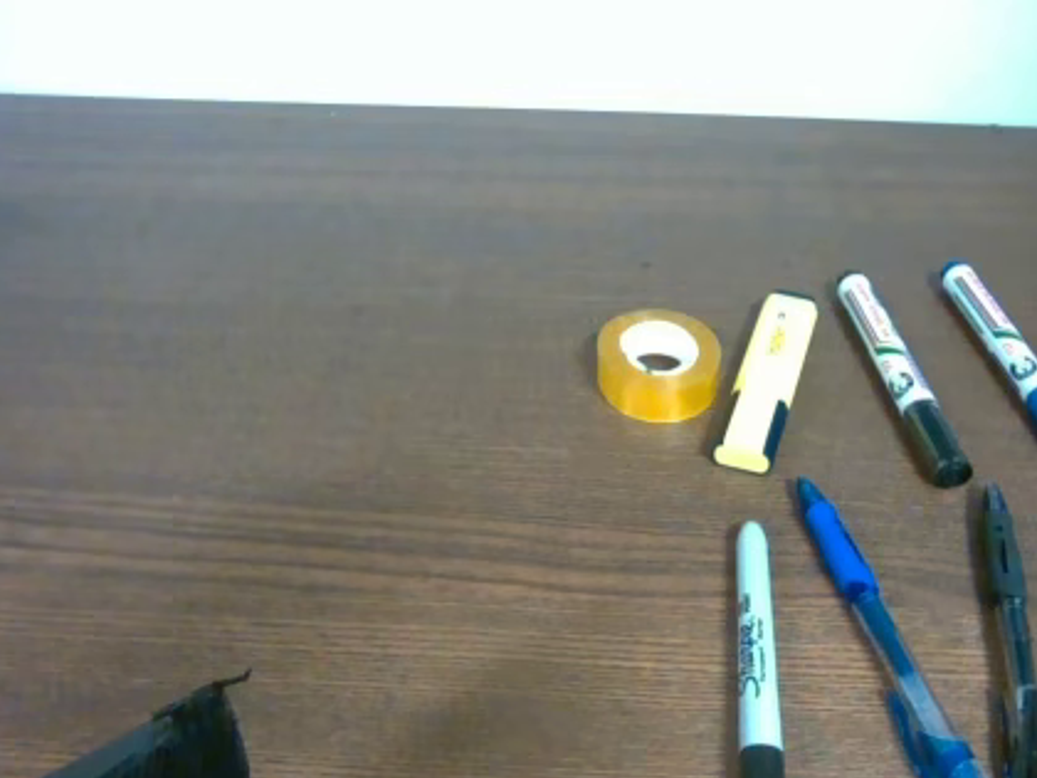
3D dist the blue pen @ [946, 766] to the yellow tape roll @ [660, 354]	20 cm.
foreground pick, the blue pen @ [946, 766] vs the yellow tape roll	The blue pen.
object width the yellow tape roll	5 cm.
